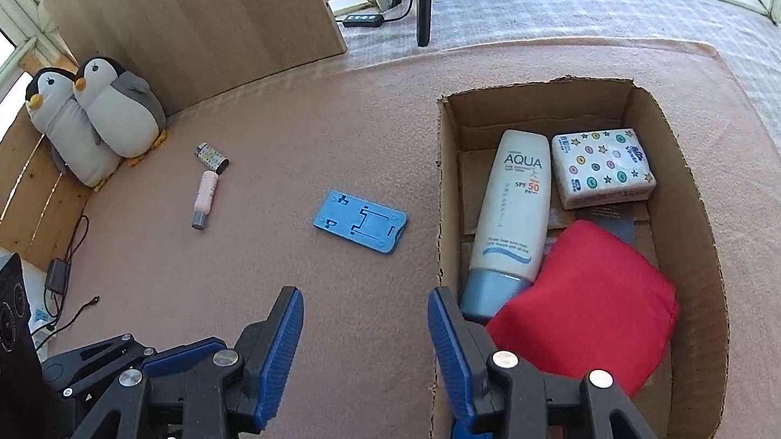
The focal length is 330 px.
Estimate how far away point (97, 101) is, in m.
0.402
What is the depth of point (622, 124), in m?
0.208
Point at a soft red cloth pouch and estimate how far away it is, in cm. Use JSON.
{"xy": [589, 310], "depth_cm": 13.7}
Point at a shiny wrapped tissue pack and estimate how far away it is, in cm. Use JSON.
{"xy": [603, 167], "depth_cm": 18.3}
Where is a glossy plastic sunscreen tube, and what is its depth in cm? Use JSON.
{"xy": [514, 213], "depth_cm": 19.7}
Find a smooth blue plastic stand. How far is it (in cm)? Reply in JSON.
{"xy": [360, 222], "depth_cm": 27.1}
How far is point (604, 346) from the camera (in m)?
0.123
